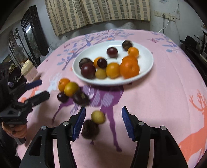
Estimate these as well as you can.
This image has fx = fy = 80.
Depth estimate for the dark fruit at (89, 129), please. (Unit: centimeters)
11.8
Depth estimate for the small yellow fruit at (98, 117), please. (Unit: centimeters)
13.3
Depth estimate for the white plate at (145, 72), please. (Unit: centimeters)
15.3
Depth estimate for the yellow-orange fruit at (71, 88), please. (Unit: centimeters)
17.5
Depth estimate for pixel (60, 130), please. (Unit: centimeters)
6.1
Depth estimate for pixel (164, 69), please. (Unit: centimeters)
18.4
